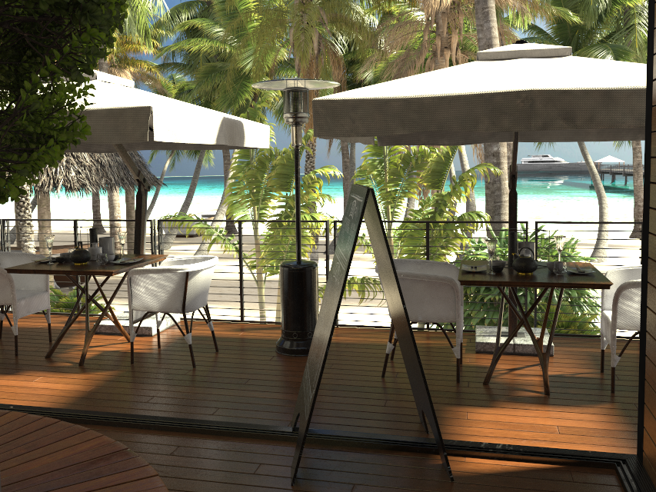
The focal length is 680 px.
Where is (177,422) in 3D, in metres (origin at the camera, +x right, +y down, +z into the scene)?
(-0.87, 1.02, 3.95)

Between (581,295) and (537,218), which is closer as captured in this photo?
(581,295)

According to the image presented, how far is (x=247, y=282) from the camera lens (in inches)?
824

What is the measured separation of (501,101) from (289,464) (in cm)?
218

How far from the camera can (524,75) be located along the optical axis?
12.8 feet

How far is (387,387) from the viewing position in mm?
4649

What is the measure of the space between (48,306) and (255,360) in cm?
196

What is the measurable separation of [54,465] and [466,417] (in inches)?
99.7

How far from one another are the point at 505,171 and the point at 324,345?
9173mm

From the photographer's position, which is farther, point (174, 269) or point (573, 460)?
point (174, 269)

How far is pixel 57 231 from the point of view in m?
39.8

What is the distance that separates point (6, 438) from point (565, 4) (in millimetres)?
31981

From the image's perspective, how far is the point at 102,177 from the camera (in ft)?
57.8

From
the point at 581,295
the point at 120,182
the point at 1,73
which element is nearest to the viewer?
the point at 1,73

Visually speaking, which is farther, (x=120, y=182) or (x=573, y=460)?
(x=120, y=182)

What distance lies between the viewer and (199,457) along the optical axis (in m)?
3.55

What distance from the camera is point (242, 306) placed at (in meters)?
6.52

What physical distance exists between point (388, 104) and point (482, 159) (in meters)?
14.6

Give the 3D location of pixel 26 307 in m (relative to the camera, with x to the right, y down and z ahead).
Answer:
(-2.48, 0.51, 5.56)

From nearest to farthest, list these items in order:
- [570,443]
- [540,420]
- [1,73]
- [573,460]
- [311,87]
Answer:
[1,73]
[573,460]
[570,443]
[540,420]
[311,87]

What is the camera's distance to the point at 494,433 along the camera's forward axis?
12.6ft

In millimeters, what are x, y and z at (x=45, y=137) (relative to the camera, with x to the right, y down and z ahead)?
(-852, -328, 2025)

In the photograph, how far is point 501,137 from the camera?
233 inches
